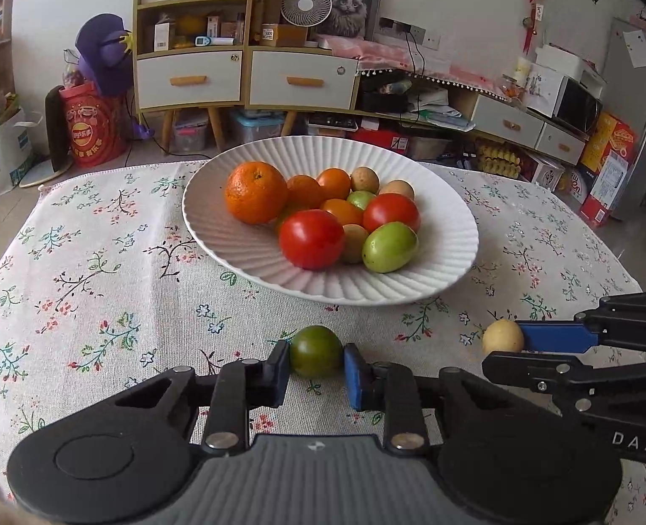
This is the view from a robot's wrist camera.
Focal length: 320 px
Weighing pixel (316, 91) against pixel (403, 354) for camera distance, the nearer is pixel (403, 354).
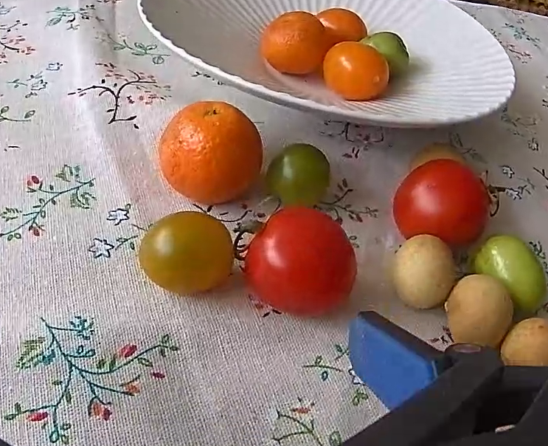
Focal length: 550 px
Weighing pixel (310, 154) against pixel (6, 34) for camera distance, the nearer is pixel (310, 154).
